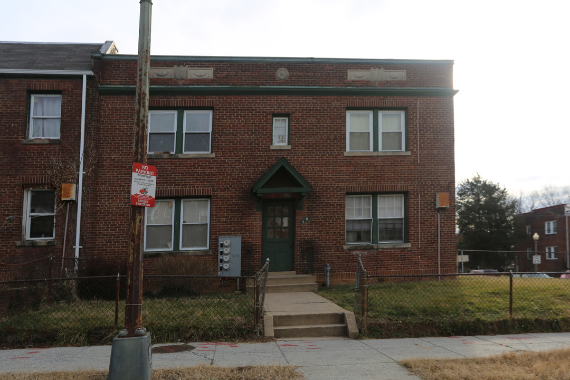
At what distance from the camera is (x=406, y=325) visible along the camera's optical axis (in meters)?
8.76

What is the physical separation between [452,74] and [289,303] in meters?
9.33

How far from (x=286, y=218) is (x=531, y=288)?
6.97 metres

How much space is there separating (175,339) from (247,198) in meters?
6.42

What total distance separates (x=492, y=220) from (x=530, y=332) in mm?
39597

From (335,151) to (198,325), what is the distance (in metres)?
7.76

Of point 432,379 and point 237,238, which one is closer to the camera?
point 432,379

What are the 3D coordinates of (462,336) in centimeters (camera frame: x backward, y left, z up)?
(-864, -333, -276)

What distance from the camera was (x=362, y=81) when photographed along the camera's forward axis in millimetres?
14719

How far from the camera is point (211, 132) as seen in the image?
47.3 feet

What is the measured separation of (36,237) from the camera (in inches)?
544

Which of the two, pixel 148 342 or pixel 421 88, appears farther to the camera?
pixel 421 88

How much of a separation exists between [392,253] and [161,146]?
26.1ft

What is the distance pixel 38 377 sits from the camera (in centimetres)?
600

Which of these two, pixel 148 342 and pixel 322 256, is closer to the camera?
pixel 148 342

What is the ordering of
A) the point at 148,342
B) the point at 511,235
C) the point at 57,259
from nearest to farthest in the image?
the point at 148,342 < the point at 57,259 < the point at 511,235

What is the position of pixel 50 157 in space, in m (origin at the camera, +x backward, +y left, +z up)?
(-13.78, 7.02, 0.97)

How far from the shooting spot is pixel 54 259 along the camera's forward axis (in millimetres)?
13086

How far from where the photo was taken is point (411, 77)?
583 inches

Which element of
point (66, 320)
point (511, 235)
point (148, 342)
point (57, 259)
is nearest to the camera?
point (148, 342)

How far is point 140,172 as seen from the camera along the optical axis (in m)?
6.07

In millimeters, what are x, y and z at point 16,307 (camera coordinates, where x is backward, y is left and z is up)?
(-10312, 6008, -2629)

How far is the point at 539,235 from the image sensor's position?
4906cm
